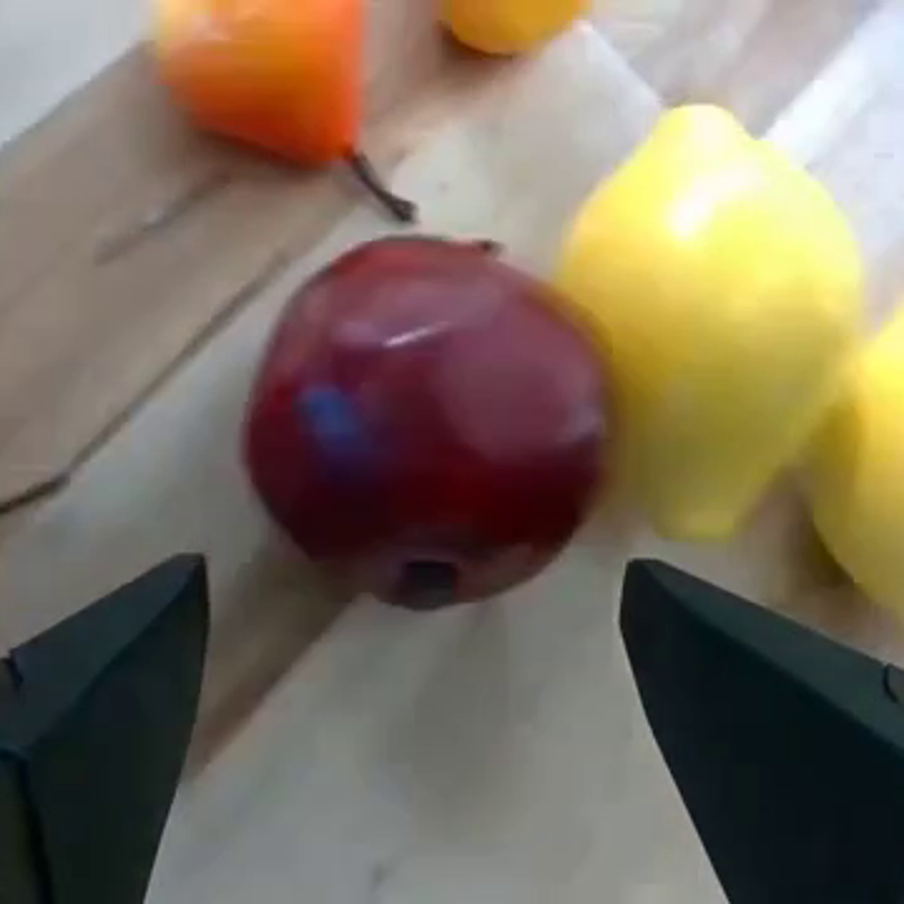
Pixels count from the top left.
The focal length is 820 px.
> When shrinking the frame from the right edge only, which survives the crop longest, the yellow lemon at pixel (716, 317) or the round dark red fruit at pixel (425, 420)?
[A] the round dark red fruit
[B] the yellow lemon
[A] the round dark red fruit
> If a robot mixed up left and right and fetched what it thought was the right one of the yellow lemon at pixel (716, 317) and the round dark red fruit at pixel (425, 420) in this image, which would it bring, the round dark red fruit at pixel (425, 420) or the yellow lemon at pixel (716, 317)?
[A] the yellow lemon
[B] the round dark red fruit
[B] the round dark red fruit
